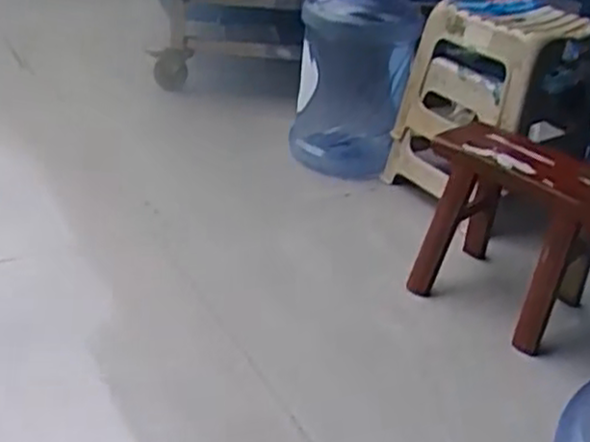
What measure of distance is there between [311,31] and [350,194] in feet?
1.355

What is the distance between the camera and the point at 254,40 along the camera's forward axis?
217.9 centimetres

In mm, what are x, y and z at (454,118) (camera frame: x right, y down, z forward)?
(362, -231, 1713)

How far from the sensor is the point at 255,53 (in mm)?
2202

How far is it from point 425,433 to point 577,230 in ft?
1.366

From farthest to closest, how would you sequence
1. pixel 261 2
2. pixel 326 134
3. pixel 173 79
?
pixel 173 79
pixel 261 2
pixel 326 134

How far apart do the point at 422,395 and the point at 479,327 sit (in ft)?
0.726

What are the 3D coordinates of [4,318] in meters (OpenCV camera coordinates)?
(-0.456, 0.153, 1.189)

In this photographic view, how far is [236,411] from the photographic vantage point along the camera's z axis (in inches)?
40.27

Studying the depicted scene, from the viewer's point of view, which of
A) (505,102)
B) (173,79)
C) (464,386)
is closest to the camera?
(464,386)

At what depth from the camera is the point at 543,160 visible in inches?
50.73

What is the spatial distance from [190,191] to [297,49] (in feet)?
2.388

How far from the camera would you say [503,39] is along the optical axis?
1.504m

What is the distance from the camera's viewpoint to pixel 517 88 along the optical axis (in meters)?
1.518

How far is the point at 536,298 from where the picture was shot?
126.8 centimetres

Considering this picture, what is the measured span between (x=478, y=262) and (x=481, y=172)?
25.7 centimetres

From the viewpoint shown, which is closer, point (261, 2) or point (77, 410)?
point (77, 410)

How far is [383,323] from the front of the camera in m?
1.298

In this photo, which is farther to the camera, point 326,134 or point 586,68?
point 326,134

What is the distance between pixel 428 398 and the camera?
1.150 metres

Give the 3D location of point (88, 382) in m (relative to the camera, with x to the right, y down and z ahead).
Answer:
(-0.293, 0.229, 1.072)

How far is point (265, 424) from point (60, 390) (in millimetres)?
297

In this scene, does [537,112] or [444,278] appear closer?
[444,278]
